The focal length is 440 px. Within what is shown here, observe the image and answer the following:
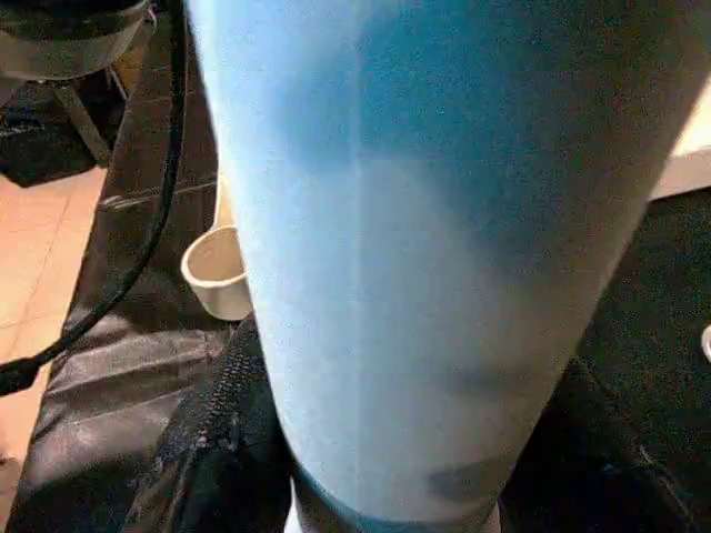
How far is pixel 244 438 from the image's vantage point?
69 millimetres

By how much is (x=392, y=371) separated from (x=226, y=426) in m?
0.031

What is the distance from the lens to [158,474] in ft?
0.206

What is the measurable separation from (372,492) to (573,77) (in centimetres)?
6.4

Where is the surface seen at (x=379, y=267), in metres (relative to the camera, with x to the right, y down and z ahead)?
(0.002, 0.000, 0.046)

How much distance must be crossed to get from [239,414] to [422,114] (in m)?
0.056

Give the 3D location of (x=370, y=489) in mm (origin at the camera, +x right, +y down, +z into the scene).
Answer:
(2, 35, 69)

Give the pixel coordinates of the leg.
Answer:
(422, 243)

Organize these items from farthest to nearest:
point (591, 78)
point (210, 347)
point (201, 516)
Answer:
point (210, 347), point (201, 516), point (591, 78)

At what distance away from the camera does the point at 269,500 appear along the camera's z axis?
7.2 centimetres

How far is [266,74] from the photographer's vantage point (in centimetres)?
3.9

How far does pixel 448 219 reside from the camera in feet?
0.138

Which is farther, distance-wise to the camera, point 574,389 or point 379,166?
point 574,389

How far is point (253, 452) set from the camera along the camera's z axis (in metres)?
0.070

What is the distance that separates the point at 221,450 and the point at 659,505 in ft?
0.203

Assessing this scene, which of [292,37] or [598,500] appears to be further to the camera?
[598,500]

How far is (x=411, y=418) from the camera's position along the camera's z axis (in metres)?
0.058

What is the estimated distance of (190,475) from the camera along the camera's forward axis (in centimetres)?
6.1
